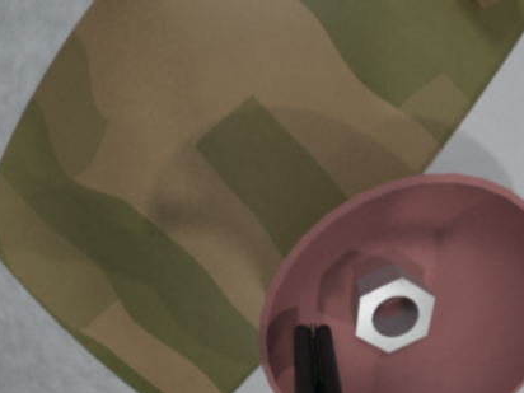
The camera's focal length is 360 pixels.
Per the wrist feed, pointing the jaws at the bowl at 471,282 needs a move up.
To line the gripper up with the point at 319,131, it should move 0.3 cm right and 8.5 cm up.
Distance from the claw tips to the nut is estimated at 4.1 cm.
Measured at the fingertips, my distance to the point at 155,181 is 10.1 cm.
